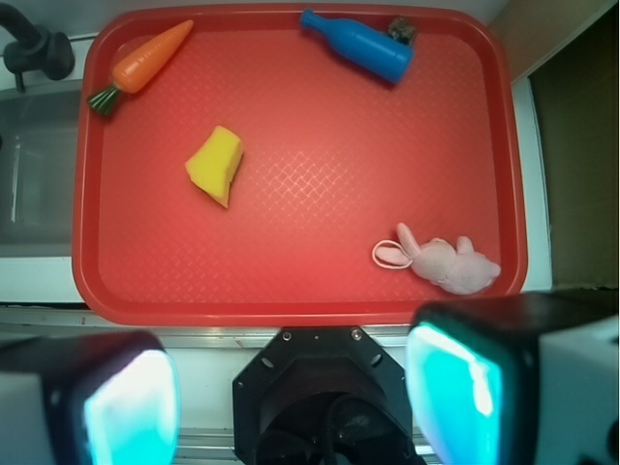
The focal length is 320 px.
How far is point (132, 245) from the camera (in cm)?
29.2
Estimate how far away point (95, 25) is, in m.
0.30
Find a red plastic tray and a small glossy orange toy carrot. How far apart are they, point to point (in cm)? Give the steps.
Red plastic tray: pixel (292, 292), depth: about 29.1 cm
Small glossy orange toy carrot: pixel (146, 60), depth: about 28.9 cm
Difference in the image plane: about 25.6 cm
Depth difference = 29.1 - 28.9 = 0.2 cm
Straight-line distance = sqrt(difference in the image plane^2 + depth difference^2) = sqrt(25.6^2 + 0.2^2) = 25.6 cm
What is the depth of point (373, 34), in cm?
28.8
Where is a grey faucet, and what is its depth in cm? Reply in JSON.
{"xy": [33, 48], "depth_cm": 26.7}
